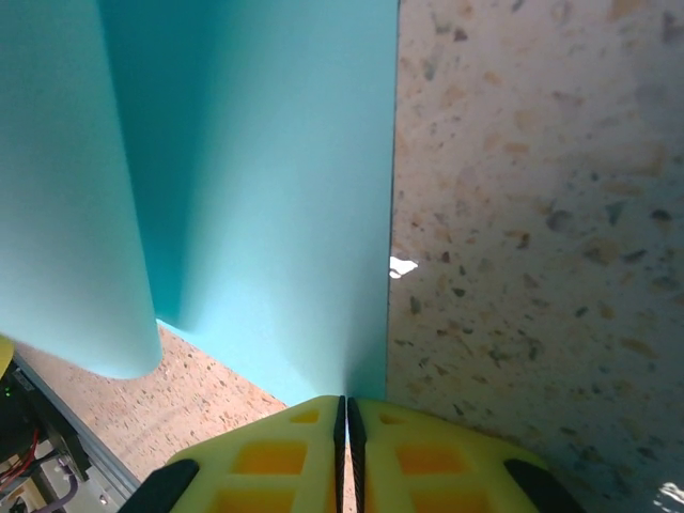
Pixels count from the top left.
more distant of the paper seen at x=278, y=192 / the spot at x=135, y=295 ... The spot at x=135, y=295.
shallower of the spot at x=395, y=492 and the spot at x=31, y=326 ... The spot at x=395, y=492.
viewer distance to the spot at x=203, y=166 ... 9.2 centimeters.
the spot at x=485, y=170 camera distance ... 5.4 centimeters.
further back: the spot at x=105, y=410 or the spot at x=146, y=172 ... The spot at x=105, y=410.
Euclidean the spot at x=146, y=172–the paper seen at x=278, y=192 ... 5.0 centimeters.
